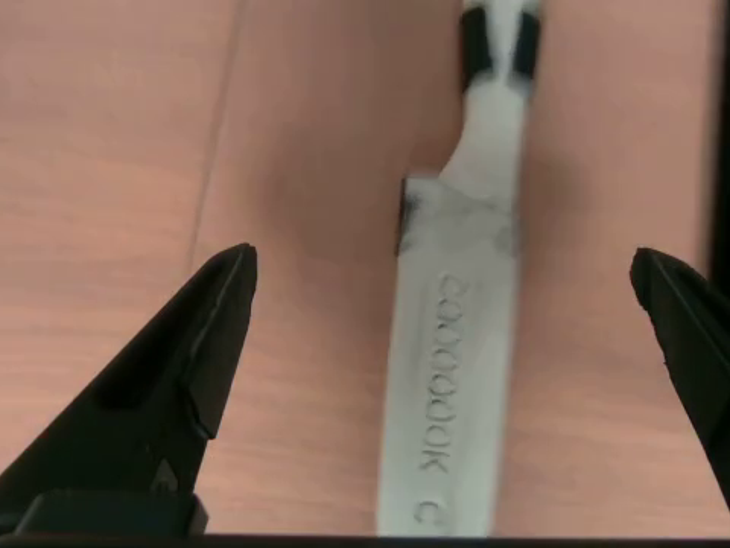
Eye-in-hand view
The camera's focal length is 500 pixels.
Estimate depth: the spot at column 19, row 329. Give it in centimeters. Roughly is fine. Just the number.
Answer:
22
In this picture, how far from the camera is the knife near column 460, row 366? Give it in centimeters. Roughly is fine. Just the number.
Answer:
19
Estimate the distance between the camera and the spot at column 318, row 274. Give it in centimeters. Roughly is fine. Just the number.
Answer:
21
How far from the camera would you say the spot at column 691, row 512 is? Give it in centimeters. Roughly is fine. Just the number.
Answer:
19
How far from the camera would you say the spot at column 563, row 149 is? Give it in centimeters. Roughly is fine. Just the number.
Answer:
21
Please tell me the depth of the spot at column 84, row 194 as seen from the camera. Give it in centimeters. Roughly is fine. Just the number.
Answer:
23
Checking: how far is the spot at column 365, row 187 from my camera right now? Give it in centimeters. Roughly is fine. Just the number.
Answer:
22
